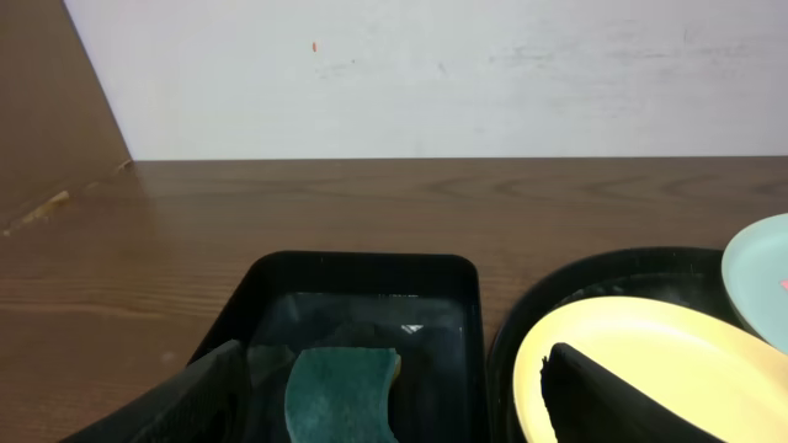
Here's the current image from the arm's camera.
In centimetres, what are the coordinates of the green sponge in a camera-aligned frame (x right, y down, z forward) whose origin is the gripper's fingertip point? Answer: (-3.3, 7.0, 14.7)
